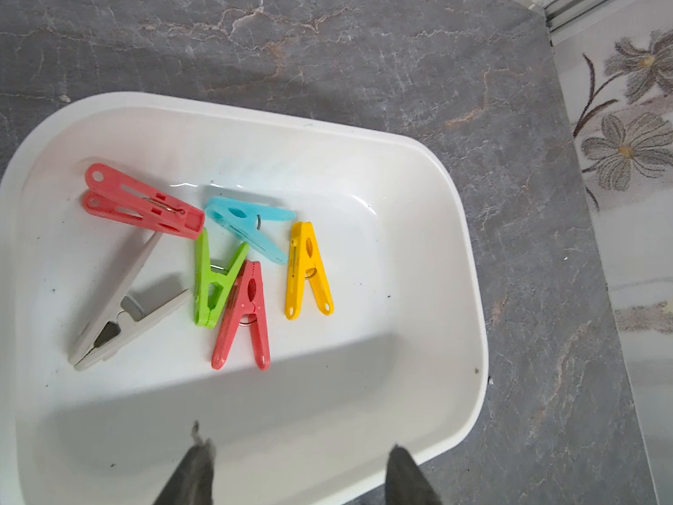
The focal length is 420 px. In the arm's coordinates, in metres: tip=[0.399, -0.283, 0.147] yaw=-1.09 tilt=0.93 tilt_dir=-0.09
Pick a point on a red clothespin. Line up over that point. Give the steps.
Red clothespin: at (125, 200)
Spot straight below the gripper: (294, 462)
Offset right in the picture: about -0.020 m
Offset up in the picture: about 0.083 m
Picture right, in the arm's axes = (cos(yaw), sin(yaw)) = (cos(-1.09), sin(-1.09)) = (0.462, -0.887)
Picture up, in the arm's axes = (-sin(yaw), cos(yaw)) = (0.887, 0.462)
Move = offset right * picture right + offset up * picture up = -0.020 * (0.462, -0.887) + 0.083 * (0.887, 0.462) = (0.064, 0.056) m
Target = tip + move = (0.399, -0.283) + (0.064, 0.056) = (0.463, -0.227) m
Length of the move = sqrt(0.064^2 + 0.056^2) = 0.085 m
Lined up before the move (within 0.02 m)? 0.085 >= 0.02, so no
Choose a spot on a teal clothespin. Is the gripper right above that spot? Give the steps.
Teal clothespin: at (233, 213)
Spot straight below the gripper: (294, 462)
Offset right in the picture: about 0.041 m, ignoring height (the point only appears left of the landing spot because of the viewpoint)
Offset up in the picture: about 0.092 m
Picture right, in the arm's axes = (cos(yaw), sin(yaw)) = (cos(-1.09), sin(-1.09)) = (0.462, -0.887)
Picture up, in the arm's axes = (-sin(yaw), cos(yaw)) = (0.887, 0.462)
Move = offset right * picture right + offset up * picture up = 0.041 * (0.462, -0.887) + 0.092 * (0.887, 0.462) = (0.101, 0.006) m
Target = tip + move = (0.399, -0.283) + (0.101, 0.006) = (0.500, -0.277) m
Length of the move = sqrt(0.101^2 + 0.006^2) = 0.101 m
Lined up (within 0.02 m)? 0.101 >= 0.02, so no
